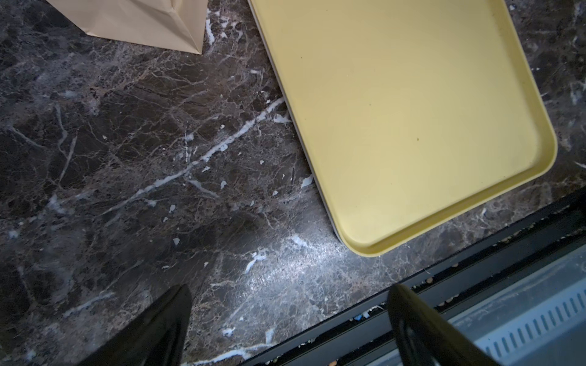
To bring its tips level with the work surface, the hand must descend 12.2 cm.
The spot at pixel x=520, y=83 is 1.5 cm above the work surface.
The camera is 21.8 cm above the work surface.
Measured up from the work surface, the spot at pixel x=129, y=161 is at 0.0 cm.
